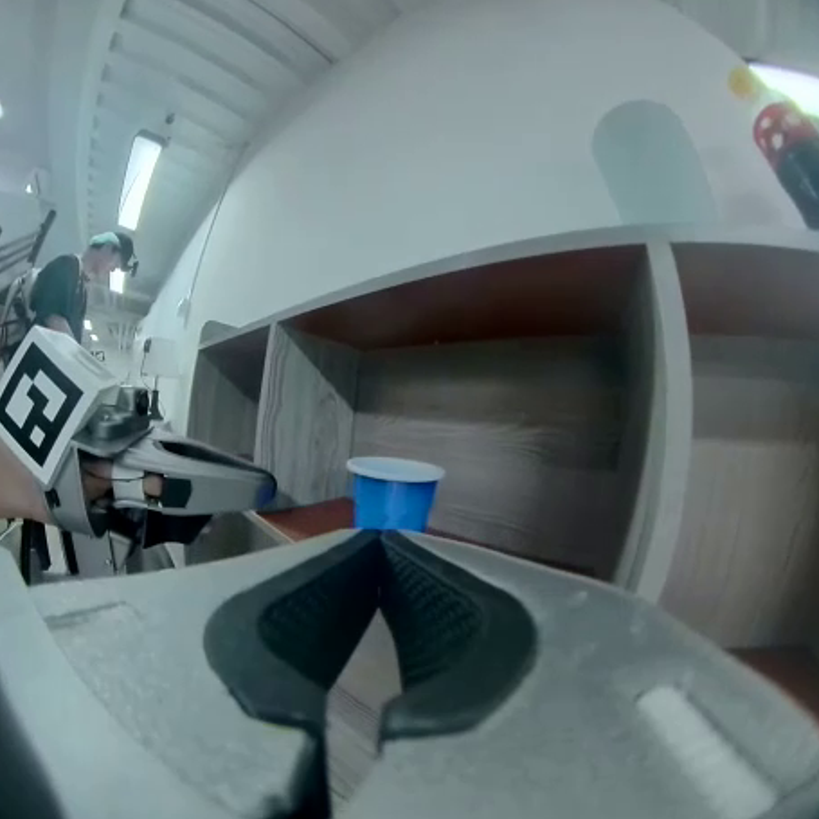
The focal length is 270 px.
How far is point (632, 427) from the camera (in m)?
0.135
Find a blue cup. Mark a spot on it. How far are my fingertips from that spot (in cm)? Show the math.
Where the fingertips would meet: at (363, 519), depth ≈ 10.7 cm
Blue cup: at (393, 494), depth ≈ 17.6 cm
Forward = object depth - fingertip depth = 17.6 - 10.7 = 6.9 cm
Right of the fingertips ≈ 1.6 cm
Down from the fingertips ≈ 1.6 cm
Straight-line distance = √(forward² + right² + down²) = √(6.9² + 1.6² + 1.6²) = 7.3 cm
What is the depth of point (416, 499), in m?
0.180
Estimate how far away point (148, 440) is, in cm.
16.0
